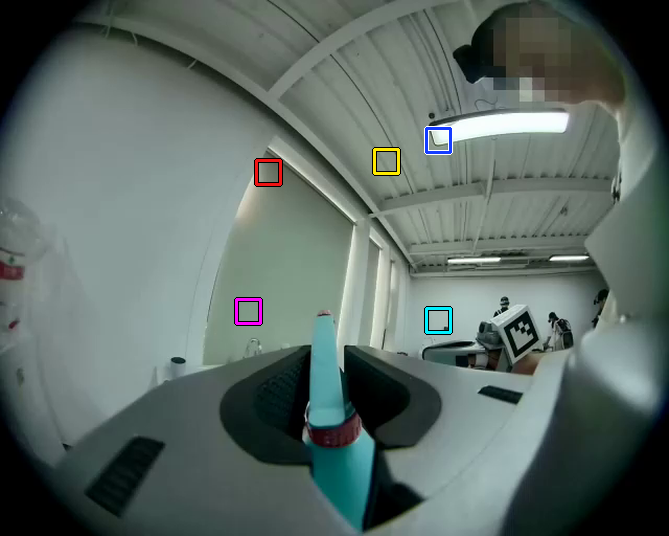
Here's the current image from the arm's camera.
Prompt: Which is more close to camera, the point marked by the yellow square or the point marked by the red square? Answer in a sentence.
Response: It looks like the point marked by the red square is nearer.

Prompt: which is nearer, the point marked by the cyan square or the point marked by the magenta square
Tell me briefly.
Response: Should be the point marked by the magenta square.

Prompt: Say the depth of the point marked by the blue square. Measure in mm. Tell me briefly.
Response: 863 millimeters or so.

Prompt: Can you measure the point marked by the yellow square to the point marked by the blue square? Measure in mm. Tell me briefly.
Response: Roughly 724 millimeters in a straight line.

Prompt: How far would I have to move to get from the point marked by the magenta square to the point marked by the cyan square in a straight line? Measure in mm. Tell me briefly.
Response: 4567 millimeters

